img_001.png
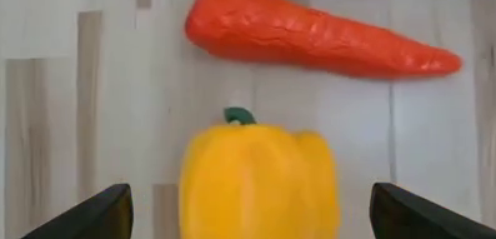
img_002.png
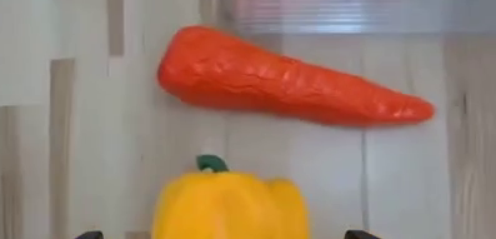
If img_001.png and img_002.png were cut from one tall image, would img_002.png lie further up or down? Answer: Up.
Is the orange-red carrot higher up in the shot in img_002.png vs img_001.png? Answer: No.
